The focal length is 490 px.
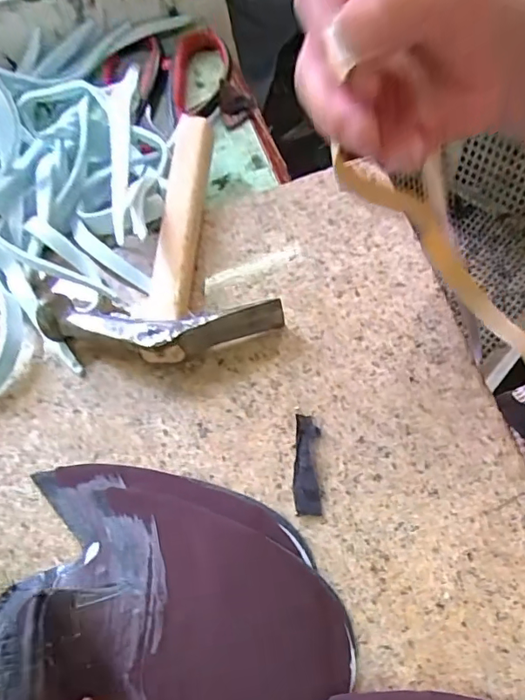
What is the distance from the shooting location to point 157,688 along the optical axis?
0.220 metres

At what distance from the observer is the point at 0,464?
1.060 ft

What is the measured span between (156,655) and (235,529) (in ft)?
0.259

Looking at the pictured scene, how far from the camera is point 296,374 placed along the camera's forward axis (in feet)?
1.052

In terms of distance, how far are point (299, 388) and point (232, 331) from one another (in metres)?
0.055

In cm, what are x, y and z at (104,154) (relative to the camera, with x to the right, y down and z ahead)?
(-11.0, -12.6, 45.7)

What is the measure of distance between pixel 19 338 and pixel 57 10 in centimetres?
26.6

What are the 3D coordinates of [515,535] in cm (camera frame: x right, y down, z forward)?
(14.4, 10.4, 24.2)

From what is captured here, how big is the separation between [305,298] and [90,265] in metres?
0.146

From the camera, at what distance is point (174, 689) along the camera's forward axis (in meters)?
0.216

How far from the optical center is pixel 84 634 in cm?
24.1

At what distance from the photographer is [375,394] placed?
0.303m

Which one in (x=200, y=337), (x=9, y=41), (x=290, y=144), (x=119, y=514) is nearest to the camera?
(x=119, y=514)

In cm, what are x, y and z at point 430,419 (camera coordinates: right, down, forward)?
(10.4, 4.5, 28.9)

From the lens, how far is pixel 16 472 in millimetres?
318

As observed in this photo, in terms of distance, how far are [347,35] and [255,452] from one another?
191 millimetres

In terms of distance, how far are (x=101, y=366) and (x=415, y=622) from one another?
25.3 cm

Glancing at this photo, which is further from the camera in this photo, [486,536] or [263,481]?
[263,481]

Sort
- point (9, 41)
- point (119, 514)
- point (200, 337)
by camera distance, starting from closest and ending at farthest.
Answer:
point (119, 514) → point (200, 337) → point (9, 41)

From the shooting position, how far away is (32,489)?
1.014 ft

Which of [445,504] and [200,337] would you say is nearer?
[445,504]

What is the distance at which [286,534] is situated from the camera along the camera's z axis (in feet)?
0.868
